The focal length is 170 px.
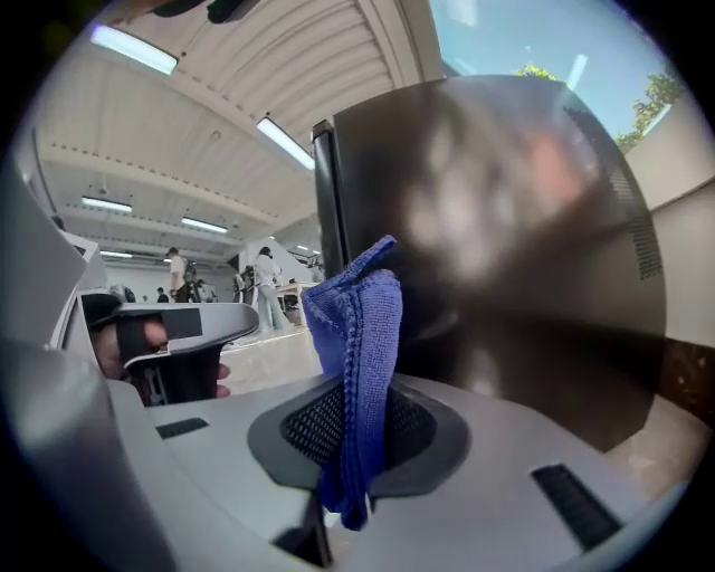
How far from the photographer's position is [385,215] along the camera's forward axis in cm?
13.2

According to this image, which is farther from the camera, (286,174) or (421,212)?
(286,174)

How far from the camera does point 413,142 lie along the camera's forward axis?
0.397 feet

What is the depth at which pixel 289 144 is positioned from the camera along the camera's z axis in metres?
1.91

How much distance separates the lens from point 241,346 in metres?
1.35

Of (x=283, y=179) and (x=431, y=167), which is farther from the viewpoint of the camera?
(x=283, y=179)

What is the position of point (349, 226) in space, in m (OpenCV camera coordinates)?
(-0.012, -0.055, 0.145)

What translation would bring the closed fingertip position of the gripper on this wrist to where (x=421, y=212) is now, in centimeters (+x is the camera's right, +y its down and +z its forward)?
(5.3, -11.1, 1.4)

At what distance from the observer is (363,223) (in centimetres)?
13.9

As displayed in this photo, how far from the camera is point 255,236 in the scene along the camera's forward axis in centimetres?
494.2

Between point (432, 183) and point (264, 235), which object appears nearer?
point (432, 183)

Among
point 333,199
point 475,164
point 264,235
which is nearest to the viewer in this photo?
point 475,164

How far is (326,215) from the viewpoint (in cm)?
15.6

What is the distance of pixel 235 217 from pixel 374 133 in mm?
5290

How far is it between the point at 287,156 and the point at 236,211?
224.8cm

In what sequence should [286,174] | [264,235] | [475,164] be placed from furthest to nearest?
[264,235]
[286,174]
[475,164]

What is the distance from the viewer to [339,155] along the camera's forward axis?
0.496 ft

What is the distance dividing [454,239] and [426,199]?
1.51 inches

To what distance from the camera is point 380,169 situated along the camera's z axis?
13.3 centimetres

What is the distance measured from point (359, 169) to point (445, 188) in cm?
8.1

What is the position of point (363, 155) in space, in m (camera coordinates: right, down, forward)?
(0.001, -0.129, 0.140)

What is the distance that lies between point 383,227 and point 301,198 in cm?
449.9

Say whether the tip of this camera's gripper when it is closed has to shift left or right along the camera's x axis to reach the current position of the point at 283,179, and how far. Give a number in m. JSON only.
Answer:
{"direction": "left", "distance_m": 1.649}

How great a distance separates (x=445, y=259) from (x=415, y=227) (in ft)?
0.11

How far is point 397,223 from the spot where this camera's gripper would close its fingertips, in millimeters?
112

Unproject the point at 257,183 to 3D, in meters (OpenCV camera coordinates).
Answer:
(-2.214, -2.207, 2.897)
